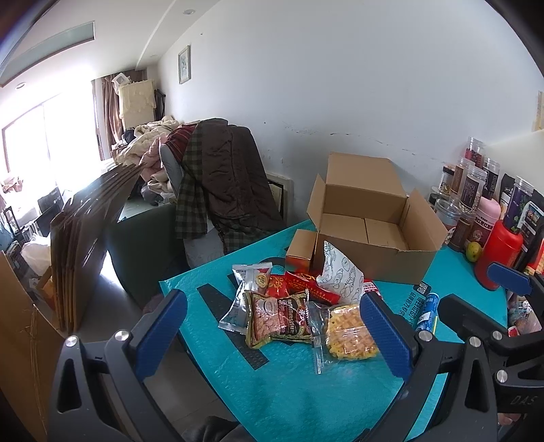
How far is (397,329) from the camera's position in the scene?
0.221 ft

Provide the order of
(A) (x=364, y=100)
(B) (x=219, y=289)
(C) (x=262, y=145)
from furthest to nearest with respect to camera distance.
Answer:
(C) (x=262, y=145)
(A) (x=364, y=100)
(B) (x=219, y=289)

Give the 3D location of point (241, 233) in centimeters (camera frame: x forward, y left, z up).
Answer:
(90.6, 12.8, -1.3)

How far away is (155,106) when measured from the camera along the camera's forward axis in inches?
83.60

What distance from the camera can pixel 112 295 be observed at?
106.1 centimetres

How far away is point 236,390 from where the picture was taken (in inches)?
7.80

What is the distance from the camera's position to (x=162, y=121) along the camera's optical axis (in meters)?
1.867

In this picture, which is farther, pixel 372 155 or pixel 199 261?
pixel 199 261

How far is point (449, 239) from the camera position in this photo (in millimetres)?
395

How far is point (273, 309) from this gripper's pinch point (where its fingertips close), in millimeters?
152

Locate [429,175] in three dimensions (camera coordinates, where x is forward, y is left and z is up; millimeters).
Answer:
(528, -526, 181)

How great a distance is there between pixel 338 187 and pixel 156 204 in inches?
51.13

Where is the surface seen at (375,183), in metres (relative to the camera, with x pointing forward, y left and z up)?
(0.509, -0.283, 0.126)

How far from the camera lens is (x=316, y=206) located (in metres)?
0.376

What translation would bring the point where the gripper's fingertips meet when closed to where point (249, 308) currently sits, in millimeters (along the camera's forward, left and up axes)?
(147, 31, -75)

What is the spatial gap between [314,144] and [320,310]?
76.6 cm

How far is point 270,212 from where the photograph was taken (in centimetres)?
101.1

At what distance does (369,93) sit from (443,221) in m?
0.504

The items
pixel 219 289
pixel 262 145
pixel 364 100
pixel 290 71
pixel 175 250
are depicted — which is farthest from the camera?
pixel 262 145

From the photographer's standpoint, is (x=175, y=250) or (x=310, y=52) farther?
(x=175, y=250)

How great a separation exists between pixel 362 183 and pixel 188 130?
0.711 meters

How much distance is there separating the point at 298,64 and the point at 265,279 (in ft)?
2.971

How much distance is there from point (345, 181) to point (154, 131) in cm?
203.1

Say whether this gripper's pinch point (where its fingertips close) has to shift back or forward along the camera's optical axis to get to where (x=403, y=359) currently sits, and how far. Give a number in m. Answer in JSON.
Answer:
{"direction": "back", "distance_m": 0.074}

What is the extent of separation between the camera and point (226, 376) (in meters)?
0.214

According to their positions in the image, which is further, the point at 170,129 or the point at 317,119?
the point at 170,129

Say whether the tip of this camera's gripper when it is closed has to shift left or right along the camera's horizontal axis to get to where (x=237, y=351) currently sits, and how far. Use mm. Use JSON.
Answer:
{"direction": "left", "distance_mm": 45}
